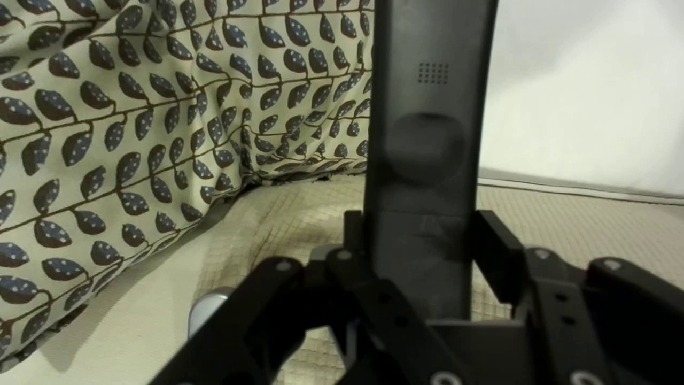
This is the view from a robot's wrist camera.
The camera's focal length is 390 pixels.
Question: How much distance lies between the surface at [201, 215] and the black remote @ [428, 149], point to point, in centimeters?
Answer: 19.6 cm

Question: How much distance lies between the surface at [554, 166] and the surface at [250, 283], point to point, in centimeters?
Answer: 36.5 cm

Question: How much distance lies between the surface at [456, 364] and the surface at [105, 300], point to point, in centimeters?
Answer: 26.4 cm

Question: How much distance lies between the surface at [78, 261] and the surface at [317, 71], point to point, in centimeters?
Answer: 19.8 cm

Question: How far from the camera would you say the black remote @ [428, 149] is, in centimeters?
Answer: 15.8 cm

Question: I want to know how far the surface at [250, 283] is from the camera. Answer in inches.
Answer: 4.3 in

